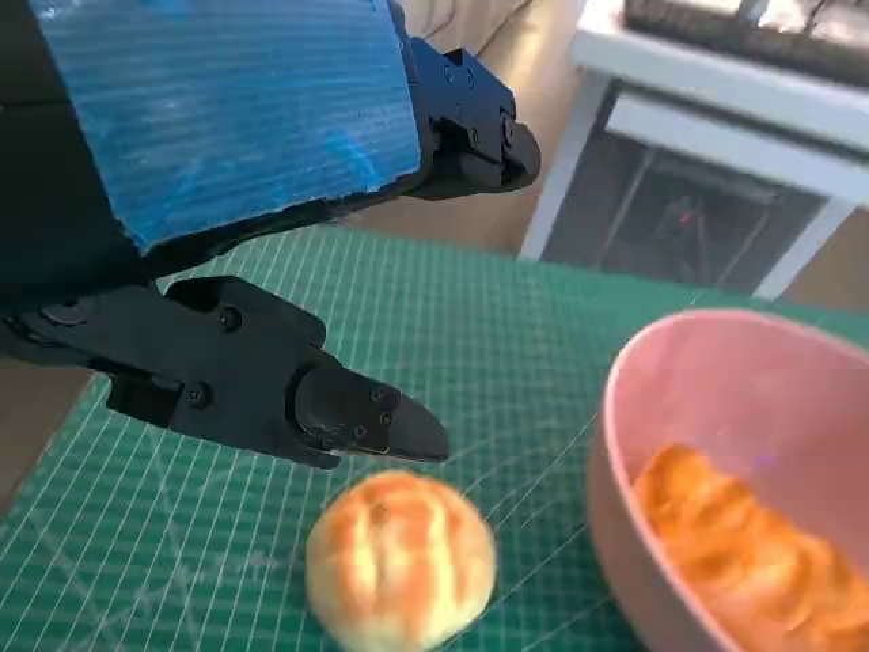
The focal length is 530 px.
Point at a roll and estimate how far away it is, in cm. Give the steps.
Pixel: (402, 557)
Edge pixels: (306, 560), (496, 560)
Size in pixels = 496 - 306 = 190 px
True size ≈ 7.9 cm
Depth = focal length * true size / size in pixels = 530 * 7.9 / 190 = 22.0 cm
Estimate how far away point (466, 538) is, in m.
0.221
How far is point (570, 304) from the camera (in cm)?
40.9
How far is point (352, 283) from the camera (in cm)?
38.1
